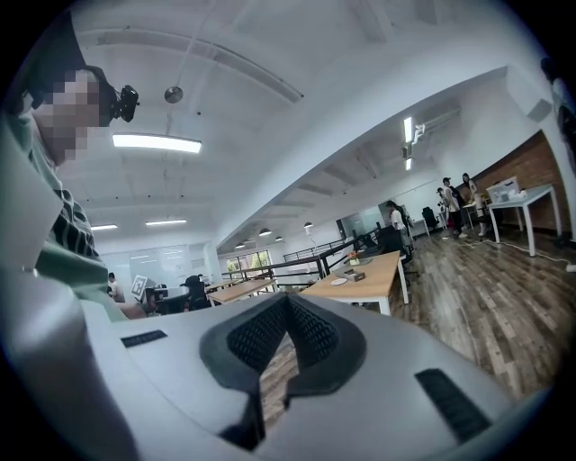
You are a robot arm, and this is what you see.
[request] Which one's nearer, the point at column 184, row 281 or the point at column 370, row 167?
[reply] the point at column 184, row 281
[request] Which one's nearer, the point at column 276, row 174 or the point at column 169, row 187?
[reply] the point at column 276, row 174
[request] Which one's nearer, the point at column 355, row 145 or the point at column 243, row 288?
[reply] the point at column 355, row 145
